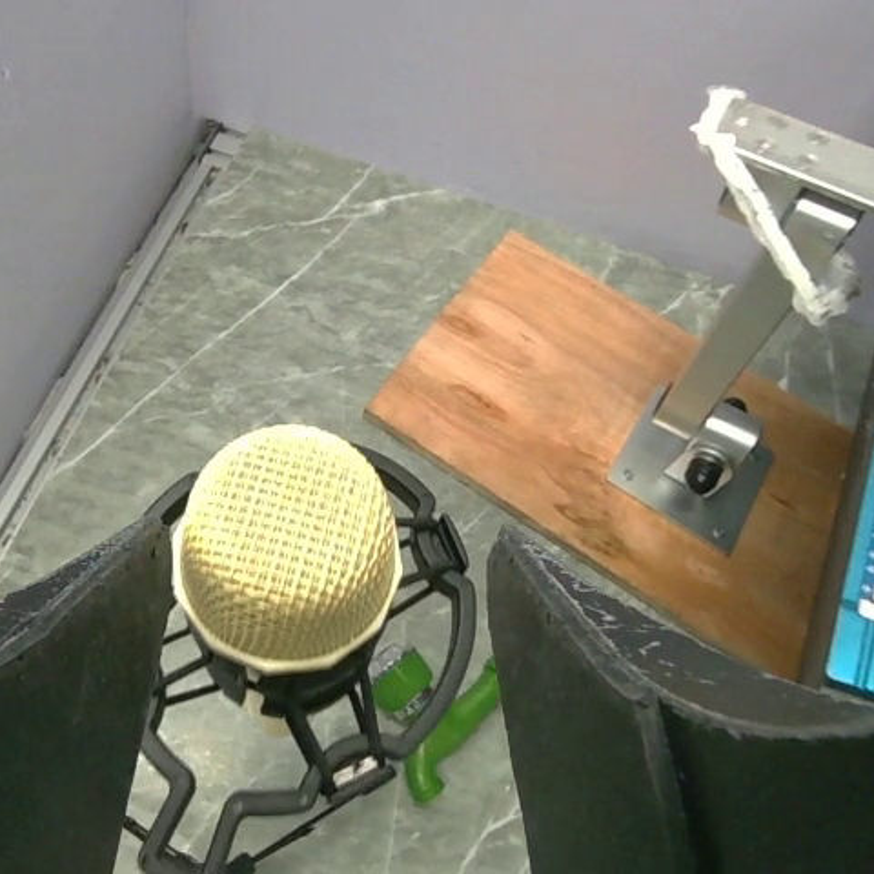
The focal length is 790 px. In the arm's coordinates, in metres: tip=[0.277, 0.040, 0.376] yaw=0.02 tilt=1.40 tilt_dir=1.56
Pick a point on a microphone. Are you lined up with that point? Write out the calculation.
Microphone: pixel (284, 543)
Spot straight below the gripper: (329, 535)
Offset right in the picture ≈ -0.008 m
Offset up in the picture ≈ -0.002 m
Picture right, in the arm's axes = (cos(yaw), sin(yaw)) = (cos(0.02), sin(0.02)) = (1.000, 0.020)
Picture up, in the arm's axes = (-sin(yaw), cos(yaw)) = (-0.020, 1.000)
Move = offset right · picture right + offset up · picture up = -0.008 · (1.000, 0.020) + (-0.002) · (-0.020, 1.000) = (-0.008, -0.002) m
New position = tip + move = (0.277, 0.040) + (-0.008, -0.002) = (0.269, 0.038) m
Length of the move = √((-0.008)² + (-0.002)²) = 0.008 m
Lined up (within 0.02 m)? 0.008 < 0.02, so yes
